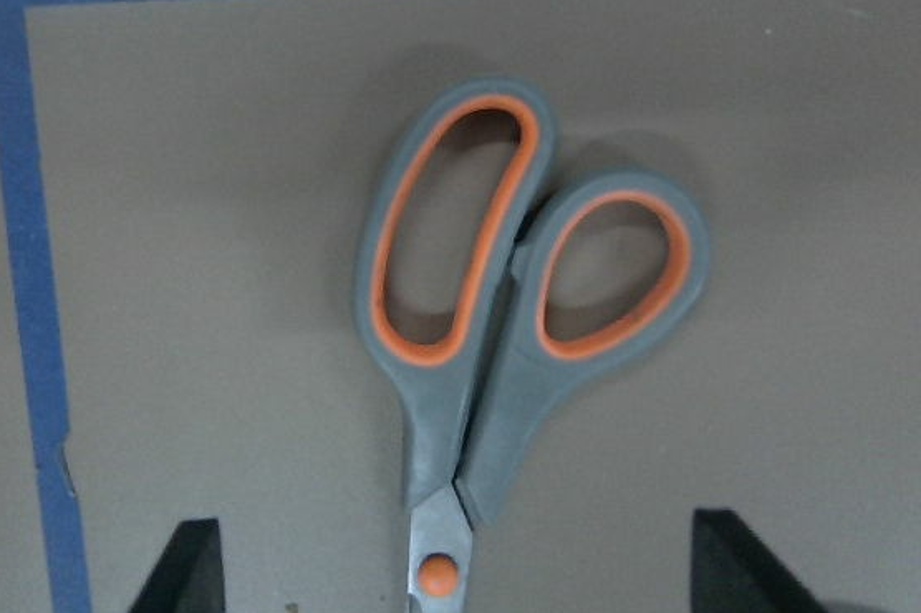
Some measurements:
Query: Estimate how far from the lens the scissors located at <454, 477> is.
[A] 0.360 m
[B] 0.100 m
[C] 0.052 m
[D] 0.189 m
Result: D
Query: What left-right shift would put the TCP in line with the scissors located at <454, 477>, in m?
Result: Right 0.003 m.
